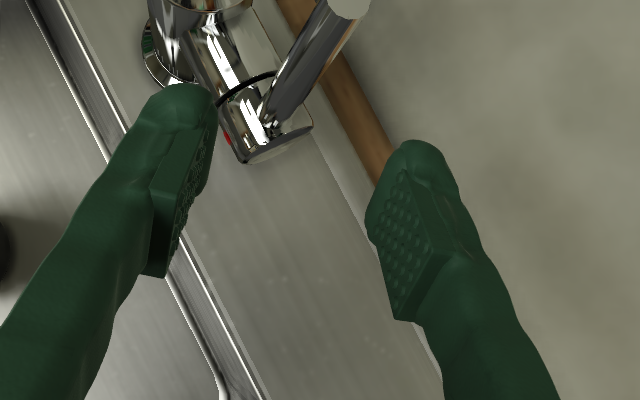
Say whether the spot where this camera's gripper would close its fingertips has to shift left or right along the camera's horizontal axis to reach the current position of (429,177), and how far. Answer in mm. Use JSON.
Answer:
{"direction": "right", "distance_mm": 32}

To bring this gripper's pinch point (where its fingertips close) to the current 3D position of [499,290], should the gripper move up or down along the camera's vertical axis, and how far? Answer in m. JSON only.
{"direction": "down", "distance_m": 0.026}

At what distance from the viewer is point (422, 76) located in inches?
8.92

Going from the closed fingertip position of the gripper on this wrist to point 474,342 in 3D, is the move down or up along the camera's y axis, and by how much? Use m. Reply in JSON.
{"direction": "down", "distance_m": 0.034}

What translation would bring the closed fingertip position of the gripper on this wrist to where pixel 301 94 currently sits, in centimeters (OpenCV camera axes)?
(0.0, -2.3, 2.2)

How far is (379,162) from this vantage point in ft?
0.909

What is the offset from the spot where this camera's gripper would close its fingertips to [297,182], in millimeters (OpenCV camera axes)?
(-5, 0, 127)

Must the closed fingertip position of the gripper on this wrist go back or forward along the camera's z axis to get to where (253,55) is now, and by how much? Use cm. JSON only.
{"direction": "forward", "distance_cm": 6.2}

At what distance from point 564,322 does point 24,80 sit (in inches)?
15.92

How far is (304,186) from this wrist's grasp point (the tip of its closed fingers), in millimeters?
128

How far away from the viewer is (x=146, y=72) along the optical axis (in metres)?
0.255

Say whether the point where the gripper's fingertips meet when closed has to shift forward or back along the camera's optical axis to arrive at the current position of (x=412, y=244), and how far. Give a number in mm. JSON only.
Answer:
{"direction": "back", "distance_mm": 23}

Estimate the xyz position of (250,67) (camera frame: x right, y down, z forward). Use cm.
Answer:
(-2.6, -4.9, 19.6)

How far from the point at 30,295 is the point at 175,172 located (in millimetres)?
36

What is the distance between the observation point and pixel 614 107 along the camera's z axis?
149mm

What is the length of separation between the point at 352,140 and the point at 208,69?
9.9cm

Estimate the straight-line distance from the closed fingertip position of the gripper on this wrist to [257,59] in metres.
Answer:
0.079

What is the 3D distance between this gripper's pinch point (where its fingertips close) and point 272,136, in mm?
62

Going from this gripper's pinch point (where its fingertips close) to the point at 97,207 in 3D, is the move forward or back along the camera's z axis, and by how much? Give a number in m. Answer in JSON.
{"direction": "back", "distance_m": 0.047}

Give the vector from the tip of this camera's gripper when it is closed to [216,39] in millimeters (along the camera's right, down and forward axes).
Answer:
(-33, -51, 61)
